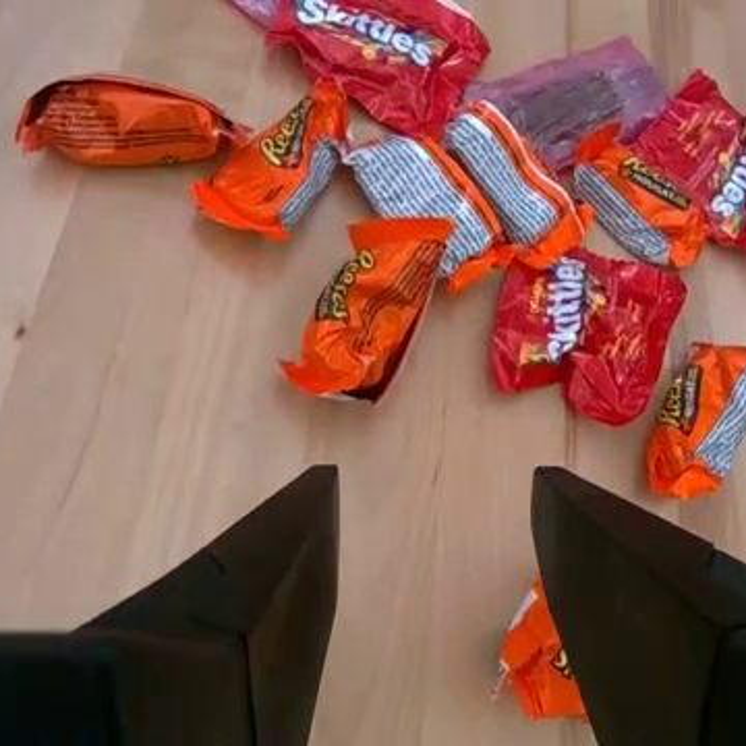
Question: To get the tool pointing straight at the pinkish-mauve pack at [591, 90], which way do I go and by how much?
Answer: 8.3 cm to the right, then 7.6 cm up

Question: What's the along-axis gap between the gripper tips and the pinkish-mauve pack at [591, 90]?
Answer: 23.9 cm

